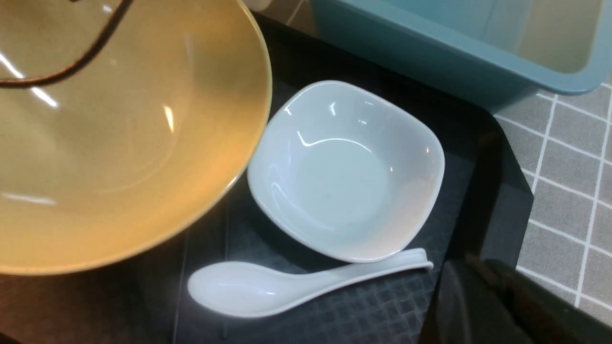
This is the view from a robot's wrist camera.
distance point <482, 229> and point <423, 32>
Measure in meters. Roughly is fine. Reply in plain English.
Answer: The segment joining point <482, 229> and point <423, 32> has a length of 0.14 m.
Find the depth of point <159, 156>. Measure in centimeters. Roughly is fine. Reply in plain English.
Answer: The camera sees point <159, 156> at a depth of 30 cm.
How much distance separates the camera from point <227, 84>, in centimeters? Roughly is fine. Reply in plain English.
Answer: Point <227, 84> sits 28 cm from the camera.
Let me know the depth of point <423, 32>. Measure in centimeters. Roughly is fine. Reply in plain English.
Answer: The distance between the lens and point <423, 32> is 28 cm.
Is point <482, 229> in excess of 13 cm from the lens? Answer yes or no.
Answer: yes
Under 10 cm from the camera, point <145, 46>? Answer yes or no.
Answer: no
